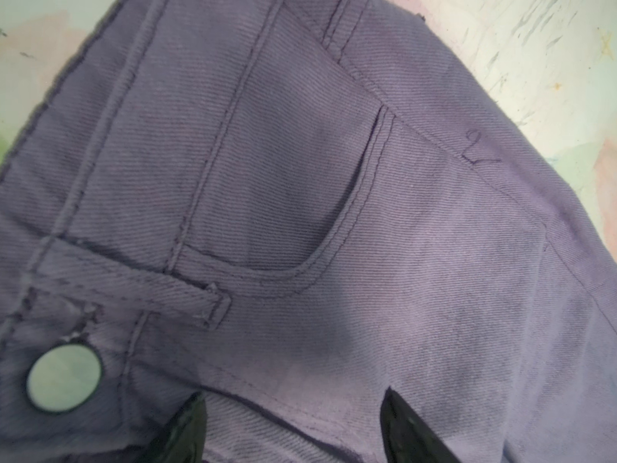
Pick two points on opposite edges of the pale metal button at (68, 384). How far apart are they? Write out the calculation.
Real size: about 1.9 cm
Edges: (46, 352), (81, 403)
Size in the image = sqrt((81 - 46)^2 + (403 - 352)^2) = 62 px
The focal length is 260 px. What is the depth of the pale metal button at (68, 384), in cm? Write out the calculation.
Depth = focal length * real size / size in the image = 260 * 1.9 / 62 = 8.0 cm
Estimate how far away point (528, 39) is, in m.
0.171
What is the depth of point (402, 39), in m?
0.121
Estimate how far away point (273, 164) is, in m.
0.110
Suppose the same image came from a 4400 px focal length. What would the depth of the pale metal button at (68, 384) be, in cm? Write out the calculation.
Depth = focal length * real size / size in the image = 4400 * 1.9 / 62 = 134.8 cm
